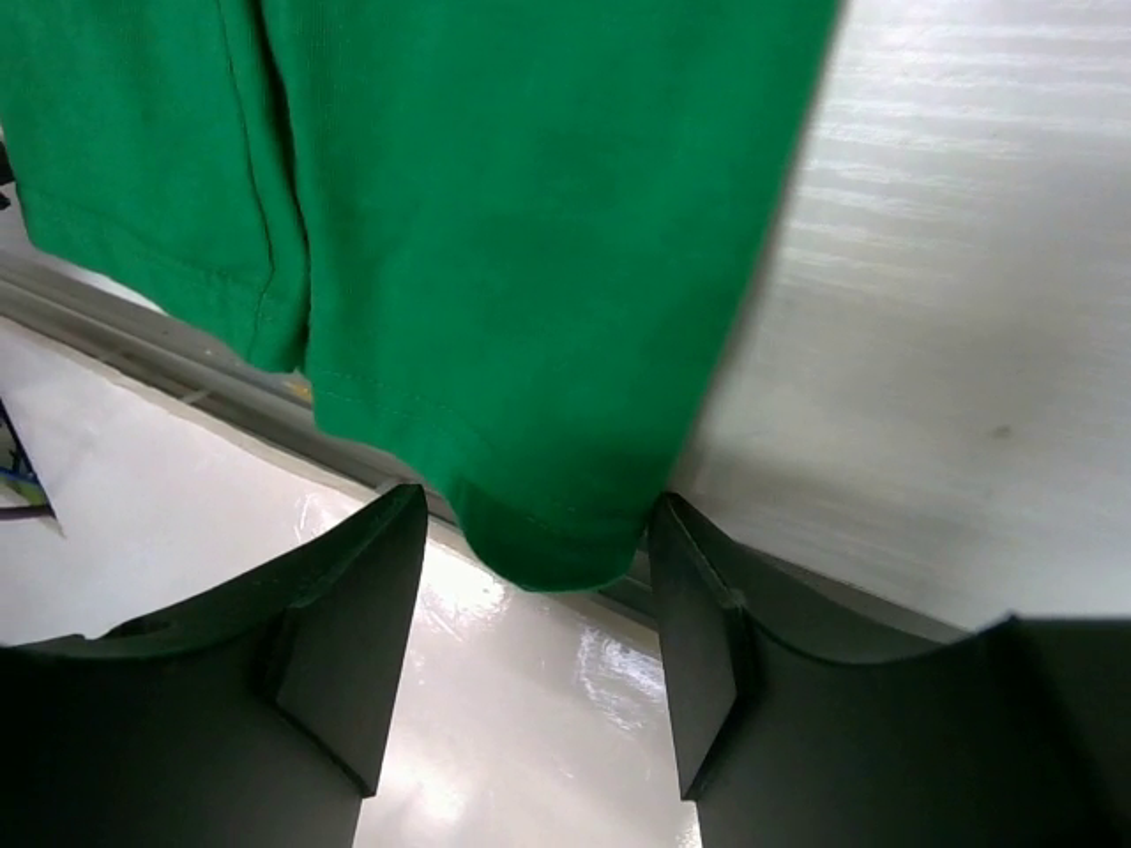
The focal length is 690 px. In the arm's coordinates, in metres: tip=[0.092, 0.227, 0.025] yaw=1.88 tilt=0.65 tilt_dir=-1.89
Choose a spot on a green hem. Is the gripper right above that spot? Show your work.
Green hem: at (550, 532)
Spot straight below the gripper: (539, 508)
Gap right in the picture ≈ 0.004 m
Gap up in the picture ≈ -0.004 m
Picture right, in the arm's axes = (cos(yaw), sin(yaw)) = (cos(1.88), sin(1.88)) = (-0.304, 0.953)
Picture up, in the arm's axes = (-sin(yaw), cos(yaw)) = (-0.953, -0.304)
Move = gap right · picture right + gap up · picture up = 0.004 · (-0.304, 0.953) + (-0.004) · (-0.953, -0.304) = (0.003, 0.005) m
Goal = tip + move = (0.092, 0.227) + (0.003, 0.005) = (0.095, 0.232) m
Distance to move = √(0.003² + 0.005²) = 0.006 m
Lined up (within 0.02 m)? 0.006 < 0.02, so yes
